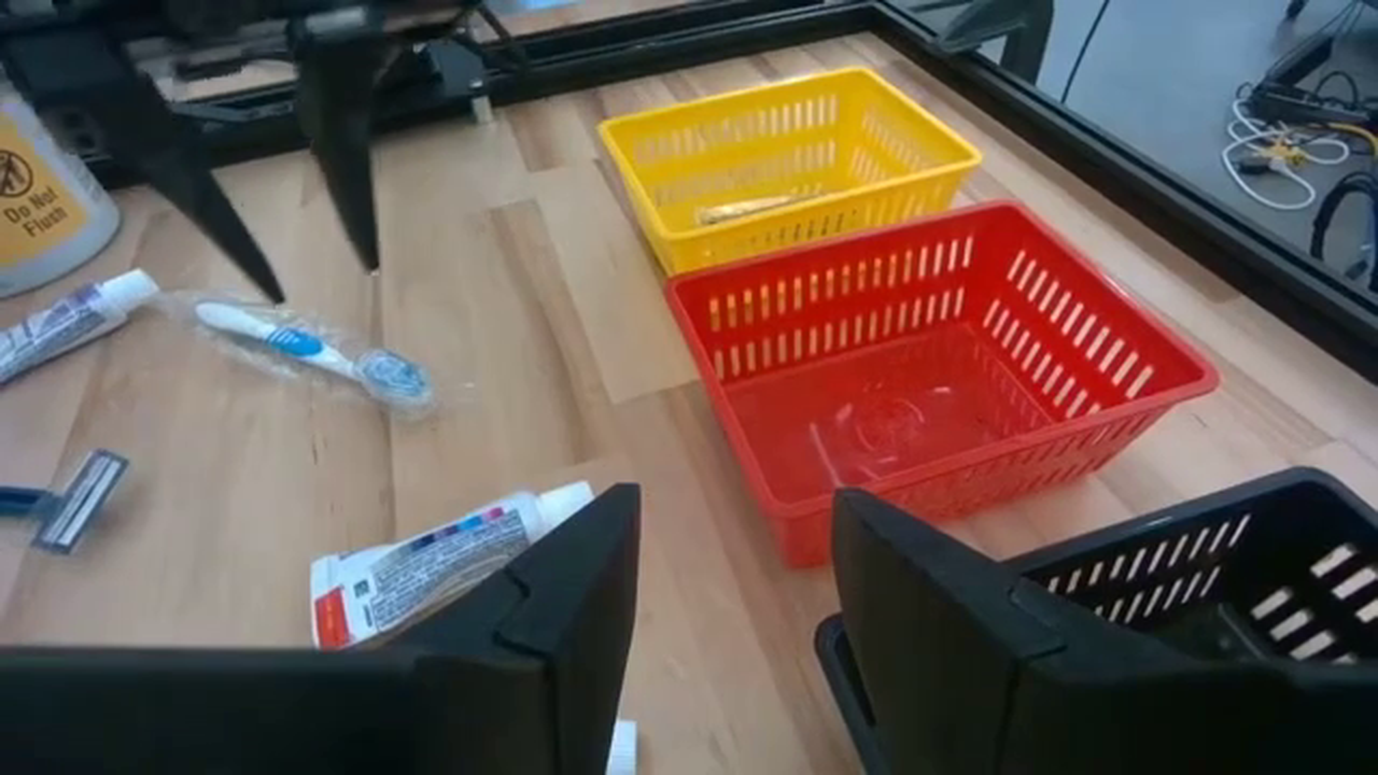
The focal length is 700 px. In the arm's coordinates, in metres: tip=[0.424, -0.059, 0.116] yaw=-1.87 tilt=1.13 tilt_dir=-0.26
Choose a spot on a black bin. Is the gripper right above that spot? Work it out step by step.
Black bin: at (1146, 649)
Spot straight below the gripper: (753, 767)
Gap right in the image ≈ 0.033 m
Gap up in the image ≈ -0.036 m (as if seen from straight overhead; perspective puts the point's pixel above the landing spot)
Image right, in the arm's axes = (cos(yaw), sin(yaw)) = (cos(-1.87), sin(-1.87)) = (-0.295, -0.956)
Image up, in the arm's axes = (-sin(yaw), cos(yaw)) = (0.956, -0.295)
Move = gap right × image right + gap up × image up = 0.033 × (-0.295, -0.956) + (-0.036) × (0.956, -0.295) = (-0.044, -0.021) m
New position = tip + move = (0.424, -0.059) + (-0.044, -0.021) = (0.380, -0.080) m
Distance to move = √((-0.044)² + (-0.021)²) = 0.049 m
Lined up (within 0.02 m)? 0.049 ≥ 0.02, so no
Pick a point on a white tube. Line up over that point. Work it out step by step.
White tube: at (89, 313)
Spot straight below the gripper: (753, 767)
Gap right in the image ≈ -0.308 m
Gap up in the image ≈ 0.199 m
Image right, in the arm's axes = (cos(yaw), sin(yaw)) = (cos(-1.87), sin(-1.87)) = (-0.295, -0.956)
Image up, in the arm's axes = (-sin(yaw), cos(yaw)) = (0.956, -0.295)
Move = gap right × image right + gap up × image up = -0.308 × (-0.295, -0.956) + 0.199 × (0.956, -0.295) = (0.281, 0.236) m
New position = tip + move = (0.424, -0.059) + (0.281, 0.236) = (0.705, 0.177) m
Distance to move = √(0.281² + 0.236²) = 0.367 m
Lined up before the move (within 0.02 m)? 0.367 ≥ 0.02, so no
